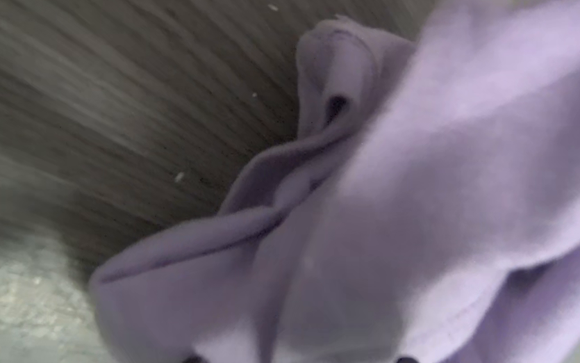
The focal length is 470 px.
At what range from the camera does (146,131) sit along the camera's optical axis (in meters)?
0.107

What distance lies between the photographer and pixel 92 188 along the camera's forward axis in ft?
0.340

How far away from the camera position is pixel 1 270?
98 mm

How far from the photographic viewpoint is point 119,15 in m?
0.092

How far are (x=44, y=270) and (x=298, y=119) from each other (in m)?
0.074

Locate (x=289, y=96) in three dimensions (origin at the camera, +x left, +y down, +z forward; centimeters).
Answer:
(0.0, -2.3, 13.3)

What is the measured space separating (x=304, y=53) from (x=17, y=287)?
0.278 feet

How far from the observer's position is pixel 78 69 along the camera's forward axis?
0.298ft

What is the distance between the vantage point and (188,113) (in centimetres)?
11.3

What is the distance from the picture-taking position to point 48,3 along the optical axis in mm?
82

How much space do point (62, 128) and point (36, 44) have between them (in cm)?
1.6

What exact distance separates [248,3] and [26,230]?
0.223 feet

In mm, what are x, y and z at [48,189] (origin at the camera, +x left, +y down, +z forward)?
(50, 1, 97)

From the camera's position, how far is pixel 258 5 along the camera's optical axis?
11.3cm

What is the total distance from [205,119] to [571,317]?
9.7 cm

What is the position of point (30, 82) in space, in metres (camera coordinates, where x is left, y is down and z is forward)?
(0.048, -0.018, 0.086)

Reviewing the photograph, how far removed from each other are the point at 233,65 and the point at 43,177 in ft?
0.160

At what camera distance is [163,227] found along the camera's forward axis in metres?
0.122
